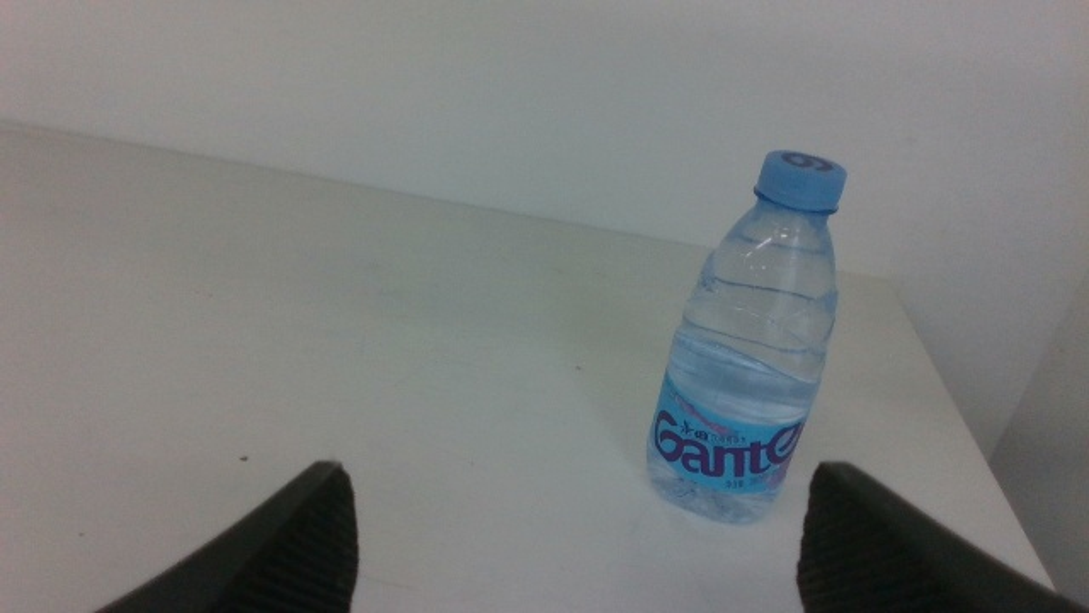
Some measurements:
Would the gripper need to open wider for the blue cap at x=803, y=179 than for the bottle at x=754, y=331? no
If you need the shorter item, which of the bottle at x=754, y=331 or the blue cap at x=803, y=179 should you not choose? the bottle
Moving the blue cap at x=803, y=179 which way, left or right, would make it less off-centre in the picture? left
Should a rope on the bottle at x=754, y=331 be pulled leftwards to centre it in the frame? yes
